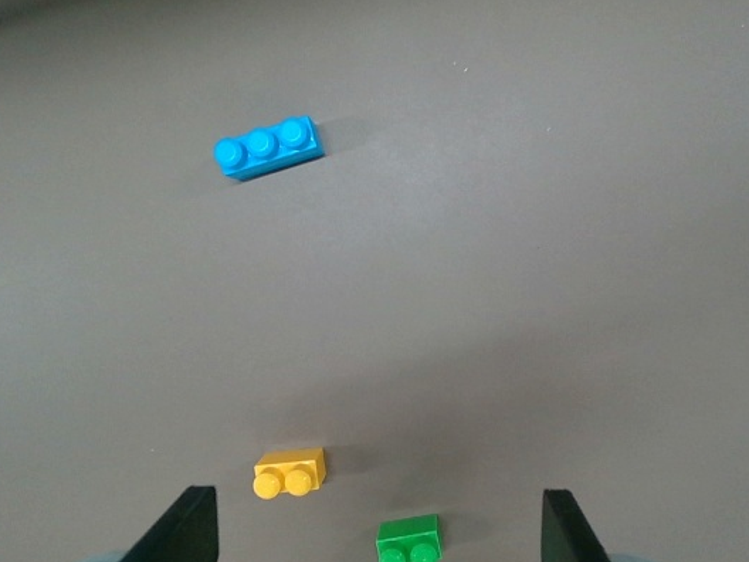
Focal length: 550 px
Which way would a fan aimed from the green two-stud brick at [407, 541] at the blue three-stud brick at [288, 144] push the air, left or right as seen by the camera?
left
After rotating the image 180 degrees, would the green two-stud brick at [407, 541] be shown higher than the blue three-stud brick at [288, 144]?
yes
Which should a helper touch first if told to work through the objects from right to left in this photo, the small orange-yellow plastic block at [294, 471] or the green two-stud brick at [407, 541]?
the green two-stud brick
